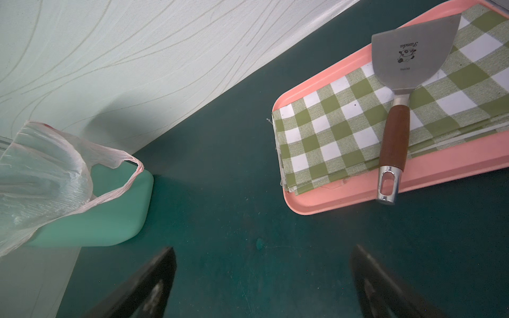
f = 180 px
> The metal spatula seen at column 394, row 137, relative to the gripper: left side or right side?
Right.
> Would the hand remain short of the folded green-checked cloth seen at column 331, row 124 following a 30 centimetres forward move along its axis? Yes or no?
No.
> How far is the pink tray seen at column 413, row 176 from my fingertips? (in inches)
7.6 inches.
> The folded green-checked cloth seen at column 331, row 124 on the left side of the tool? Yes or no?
No.
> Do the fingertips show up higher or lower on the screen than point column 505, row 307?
Higher.
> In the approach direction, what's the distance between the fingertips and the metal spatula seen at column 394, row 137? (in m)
0.126 metres.
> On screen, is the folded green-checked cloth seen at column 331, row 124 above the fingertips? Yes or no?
Yes.
